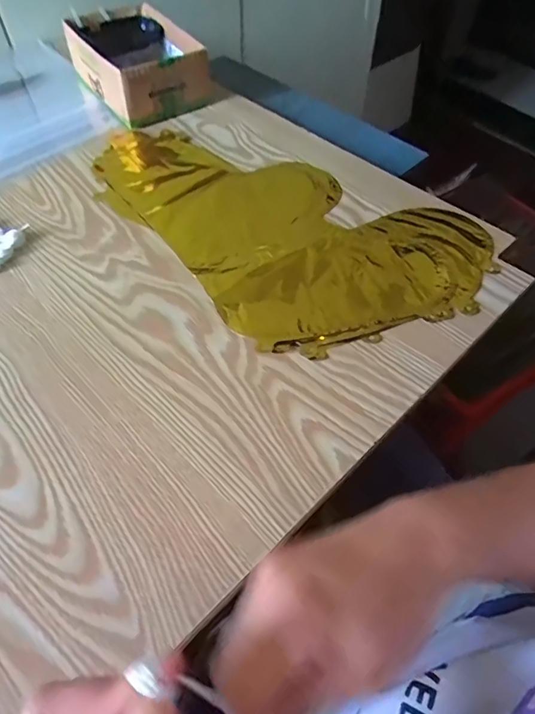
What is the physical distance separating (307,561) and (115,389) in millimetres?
235

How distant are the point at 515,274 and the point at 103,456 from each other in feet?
1.358

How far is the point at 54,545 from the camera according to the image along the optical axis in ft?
1.049

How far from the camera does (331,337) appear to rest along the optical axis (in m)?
0.423

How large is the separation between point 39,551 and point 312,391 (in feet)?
0.737

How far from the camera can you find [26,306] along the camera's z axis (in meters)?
0.448

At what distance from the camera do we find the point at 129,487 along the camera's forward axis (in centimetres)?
34.3

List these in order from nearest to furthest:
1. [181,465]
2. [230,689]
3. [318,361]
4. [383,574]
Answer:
1. [230,689]
2. [383,574]
3. [181,465]
4. [318,361]

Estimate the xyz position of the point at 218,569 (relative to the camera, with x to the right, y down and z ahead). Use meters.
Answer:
(-0.031, 0.137, 0.310)

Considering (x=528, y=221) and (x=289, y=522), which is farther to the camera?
(x=528, y=221)

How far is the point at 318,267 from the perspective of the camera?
1.537 ft

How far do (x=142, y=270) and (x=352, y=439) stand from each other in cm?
26.4

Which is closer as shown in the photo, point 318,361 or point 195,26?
point 318,361

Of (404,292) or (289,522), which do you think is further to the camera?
(404,292)

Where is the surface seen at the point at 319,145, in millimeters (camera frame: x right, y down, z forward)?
(65, -264, 601)

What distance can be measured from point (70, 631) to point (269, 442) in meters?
0.173

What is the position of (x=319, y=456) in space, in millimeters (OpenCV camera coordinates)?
(38, 74, 356)

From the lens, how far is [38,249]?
49.5 cm

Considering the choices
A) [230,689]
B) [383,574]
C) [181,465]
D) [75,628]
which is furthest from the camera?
[181,465]

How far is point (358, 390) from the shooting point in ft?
1.287

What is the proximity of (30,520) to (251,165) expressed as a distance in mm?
453

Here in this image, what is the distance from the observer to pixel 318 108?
2.389ft

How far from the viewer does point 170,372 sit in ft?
1.323
